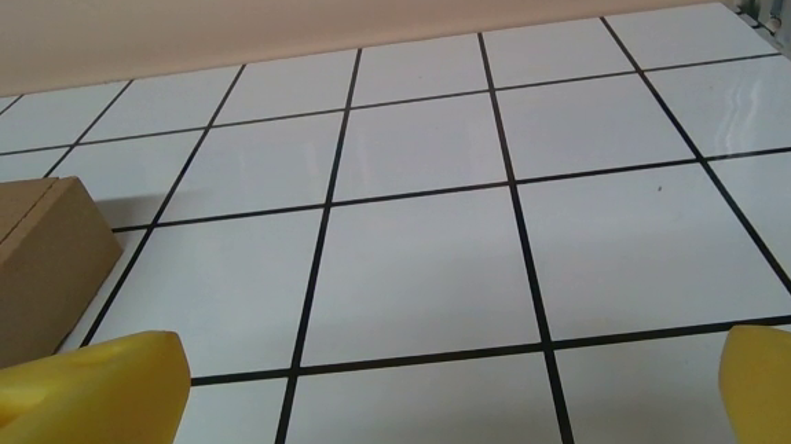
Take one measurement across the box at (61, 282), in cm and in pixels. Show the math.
Real span ≈ 7.3 cm
Endpoints: (61, 179), (61, 341)
Span in the image = 341 - 179 = 162 px
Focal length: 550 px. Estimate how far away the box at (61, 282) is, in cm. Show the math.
Depth = focal length * real span / span in the image = 550 * 7.3 / 162 = 24.8 cm
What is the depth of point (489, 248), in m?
0.253
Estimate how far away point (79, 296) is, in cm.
25.1
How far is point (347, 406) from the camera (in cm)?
19.9
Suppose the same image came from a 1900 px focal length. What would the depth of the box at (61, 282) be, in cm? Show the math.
Depth = focal length * real span / span in the image = 1900 * 7.3 / 162 = 85.6 cm
